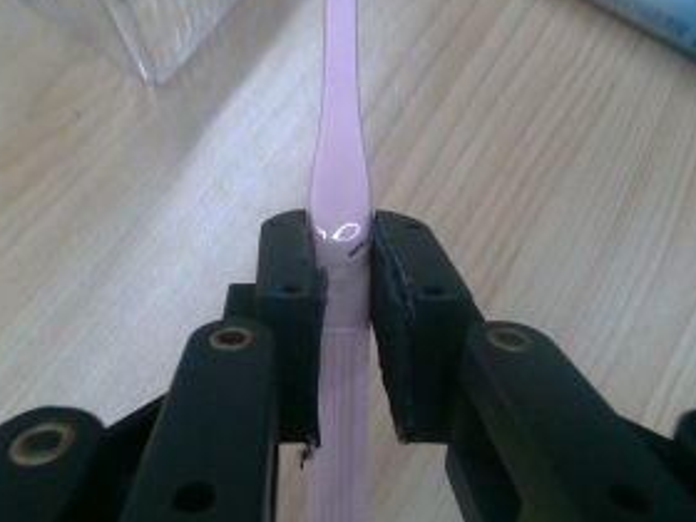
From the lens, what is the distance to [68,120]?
19.2 cm

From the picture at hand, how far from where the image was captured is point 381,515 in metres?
0.180

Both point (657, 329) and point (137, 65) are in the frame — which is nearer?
point (137, 65)

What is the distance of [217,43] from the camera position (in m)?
0.207

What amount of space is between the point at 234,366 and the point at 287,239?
0.113 feet

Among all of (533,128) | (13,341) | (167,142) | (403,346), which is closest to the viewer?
(403,346)

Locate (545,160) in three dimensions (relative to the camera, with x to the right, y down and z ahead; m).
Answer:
(0.076, -0.039, 0.217)

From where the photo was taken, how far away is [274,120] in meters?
0.204

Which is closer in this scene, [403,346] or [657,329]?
[403,346]

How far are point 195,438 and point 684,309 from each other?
8.26 inches

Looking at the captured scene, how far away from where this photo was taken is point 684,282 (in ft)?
0.701

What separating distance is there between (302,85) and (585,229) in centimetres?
12.2

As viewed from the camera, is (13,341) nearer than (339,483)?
No

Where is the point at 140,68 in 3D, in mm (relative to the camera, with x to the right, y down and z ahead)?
(-73, -68, 184)

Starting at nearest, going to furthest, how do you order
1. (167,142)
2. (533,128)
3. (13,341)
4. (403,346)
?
(403,346) < (13,341) < (167,142) < (533,128)

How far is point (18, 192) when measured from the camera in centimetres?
18.4

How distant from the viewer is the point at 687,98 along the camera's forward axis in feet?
0.762

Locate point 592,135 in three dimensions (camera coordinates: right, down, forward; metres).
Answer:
(0.097, -0.050, 0.222)

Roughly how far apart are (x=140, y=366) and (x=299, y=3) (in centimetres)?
15.3

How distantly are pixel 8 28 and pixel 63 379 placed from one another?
13.5 centimetres

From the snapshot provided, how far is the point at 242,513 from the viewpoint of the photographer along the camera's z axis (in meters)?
0.049

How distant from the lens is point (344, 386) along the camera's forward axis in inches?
3.97

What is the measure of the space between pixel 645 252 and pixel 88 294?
0.206m
